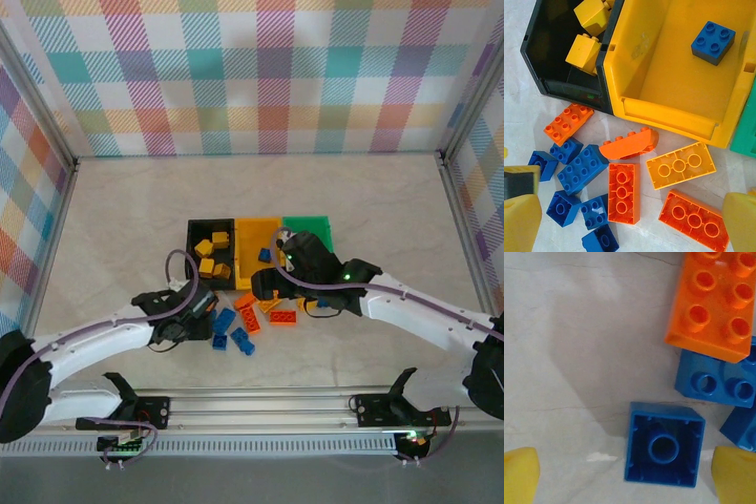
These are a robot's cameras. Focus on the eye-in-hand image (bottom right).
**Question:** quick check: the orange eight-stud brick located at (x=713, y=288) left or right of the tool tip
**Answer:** right

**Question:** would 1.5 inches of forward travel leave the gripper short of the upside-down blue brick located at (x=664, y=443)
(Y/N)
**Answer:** N.

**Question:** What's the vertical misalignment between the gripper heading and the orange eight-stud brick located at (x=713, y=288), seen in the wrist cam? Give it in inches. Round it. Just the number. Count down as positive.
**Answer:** -2

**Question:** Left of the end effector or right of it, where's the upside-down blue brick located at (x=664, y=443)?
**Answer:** right

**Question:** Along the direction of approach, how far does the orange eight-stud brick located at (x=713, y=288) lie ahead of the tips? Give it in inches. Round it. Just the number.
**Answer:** 1

